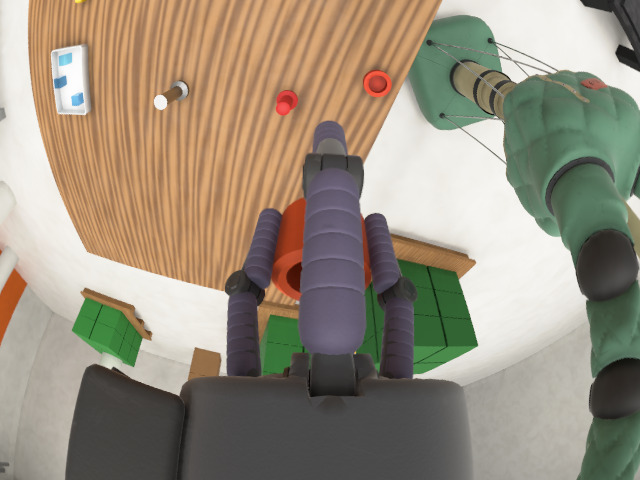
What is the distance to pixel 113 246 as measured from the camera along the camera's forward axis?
2.587 feet

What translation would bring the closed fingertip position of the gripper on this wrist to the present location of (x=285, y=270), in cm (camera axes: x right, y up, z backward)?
(-1.9, -3.2, 0.6)

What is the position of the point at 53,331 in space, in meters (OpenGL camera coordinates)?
(-7.472, -2.565, -4.033)

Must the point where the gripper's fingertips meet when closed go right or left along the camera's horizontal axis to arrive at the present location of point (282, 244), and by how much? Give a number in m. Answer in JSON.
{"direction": "left", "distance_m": 0.021}

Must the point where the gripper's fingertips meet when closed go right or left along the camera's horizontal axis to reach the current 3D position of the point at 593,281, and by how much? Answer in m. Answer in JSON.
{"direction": "right", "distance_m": 0.379}

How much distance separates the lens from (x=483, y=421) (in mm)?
6430

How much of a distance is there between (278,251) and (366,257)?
0.142 ft

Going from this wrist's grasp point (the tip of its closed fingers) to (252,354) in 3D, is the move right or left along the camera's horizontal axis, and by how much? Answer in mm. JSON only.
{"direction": "left", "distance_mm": 28}

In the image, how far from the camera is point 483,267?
2.129 m

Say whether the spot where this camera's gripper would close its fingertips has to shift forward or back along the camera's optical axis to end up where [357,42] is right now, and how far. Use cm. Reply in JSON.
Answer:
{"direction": "forward", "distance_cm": 22.9}

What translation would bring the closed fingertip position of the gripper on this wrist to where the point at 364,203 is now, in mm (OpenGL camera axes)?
(284, 218, -1494)

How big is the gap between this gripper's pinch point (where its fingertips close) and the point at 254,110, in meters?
0.433

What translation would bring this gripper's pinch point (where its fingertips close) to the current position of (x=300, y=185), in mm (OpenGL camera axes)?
(-49, 112, -471)

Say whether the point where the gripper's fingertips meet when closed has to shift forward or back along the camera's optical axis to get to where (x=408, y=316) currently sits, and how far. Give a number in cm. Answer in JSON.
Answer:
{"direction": "back", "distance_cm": 2.6}

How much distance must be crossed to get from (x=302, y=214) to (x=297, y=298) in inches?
1.88

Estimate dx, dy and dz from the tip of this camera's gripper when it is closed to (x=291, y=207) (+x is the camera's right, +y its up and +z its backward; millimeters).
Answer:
(-18, 1, -10)

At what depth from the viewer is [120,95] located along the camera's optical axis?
395 mm

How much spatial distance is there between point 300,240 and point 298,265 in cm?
3.8

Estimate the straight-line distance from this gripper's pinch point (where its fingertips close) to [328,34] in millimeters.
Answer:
409

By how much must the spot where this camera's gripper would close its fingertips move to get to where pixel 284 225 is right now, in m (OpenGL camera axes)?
(-0.021, -0.010, -0.004)
